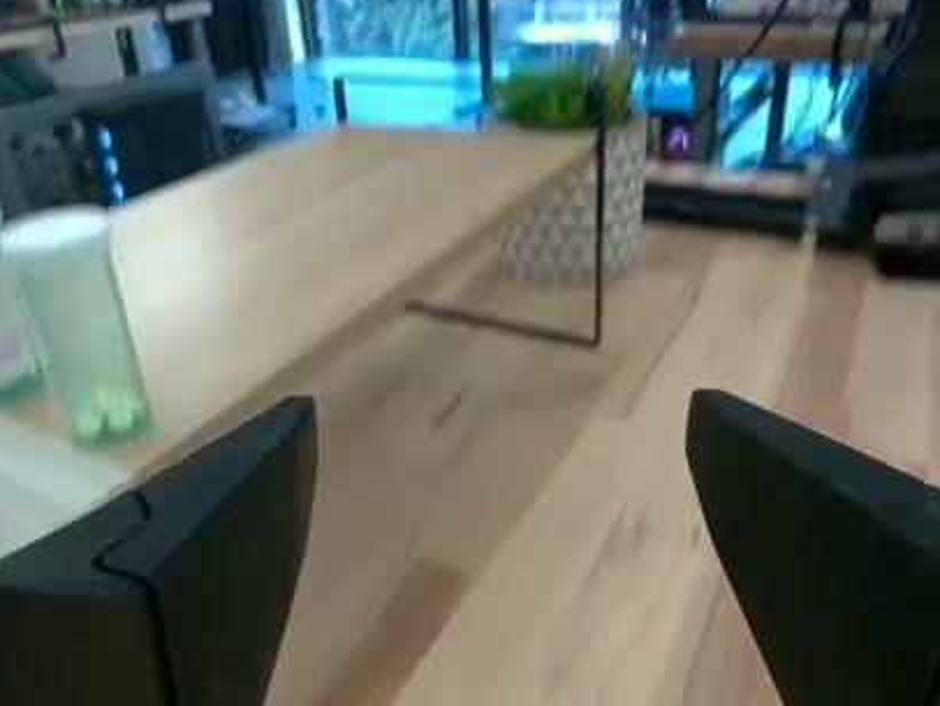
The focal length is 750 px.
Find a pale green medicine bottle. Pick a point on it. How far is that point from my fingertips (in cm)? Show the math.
Where the fingertips would meet: at (501, 427), depth ~ 11.0 cm
Pale green medicine bottle: at (56, 241), depth ~ 19.0 cm
Ahead = object depth - fingertip depth = 19.0 - 11.0 = 8.0 cm
Right of the fingertips ~ -10.5 cm
Down from the fingertips ~ -3.3 cm
Distance = sqrt(ahead**2 + right**2 + down**2) = sqrt(8.0**2 + (-10.5)**2 + (-3.3)**2) = 13.6 cm
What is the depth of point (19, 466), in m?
0.20
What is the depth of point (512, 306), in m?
0.59
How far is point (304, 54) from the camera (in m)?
4.89
